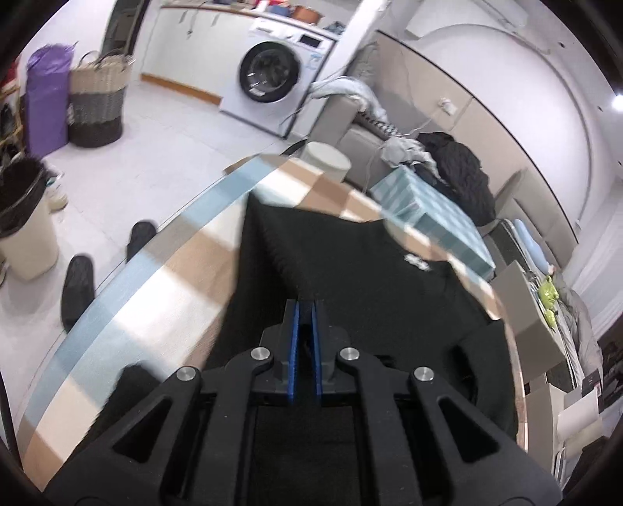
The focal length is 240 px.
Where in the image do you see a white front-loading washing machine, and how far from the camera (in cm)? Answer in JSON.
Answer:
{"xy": [273, 78], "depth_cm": 155.8}

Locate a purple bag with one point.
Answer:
(47, 97)

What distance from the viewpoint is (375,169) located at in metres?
1.55

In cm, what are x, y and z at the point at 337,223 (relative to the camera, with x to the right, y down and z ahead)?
(5.1, -3.6, 36.6)

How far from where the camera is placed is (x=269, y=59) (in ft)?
4.80

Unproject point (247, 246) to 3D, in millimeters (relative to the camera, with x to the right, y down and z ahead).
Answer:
(-59, 0, 243)

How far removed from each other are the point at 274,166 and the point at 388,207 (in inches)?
38.80

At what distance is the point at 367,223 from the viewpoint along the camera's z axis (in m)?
0.40

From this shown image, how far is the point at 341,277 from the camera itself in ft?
0.95

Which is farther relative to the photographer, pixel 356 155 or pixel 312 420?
pixel 356 155

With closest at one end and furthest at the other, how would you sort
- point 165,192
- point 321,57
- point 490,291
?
point 490,291
point 165,192
point 321,57

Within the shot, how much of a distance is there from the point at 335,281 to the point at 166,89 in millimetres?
2702

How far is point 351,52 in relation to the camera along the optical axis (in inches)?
52.25

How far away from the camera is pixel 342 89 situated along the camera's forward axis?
4.227 ft

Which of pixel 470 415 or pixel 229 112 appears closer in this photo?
pixel 470 415

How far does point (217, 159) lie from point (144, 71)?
203.1 centimetres

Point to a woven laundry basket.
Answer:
(99, 101)

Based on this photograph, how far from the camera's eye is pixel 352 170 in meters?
1.60

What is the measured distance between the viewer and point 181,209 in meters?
0.94

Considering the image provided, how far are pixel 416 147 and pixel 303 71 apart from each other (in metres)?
1.01
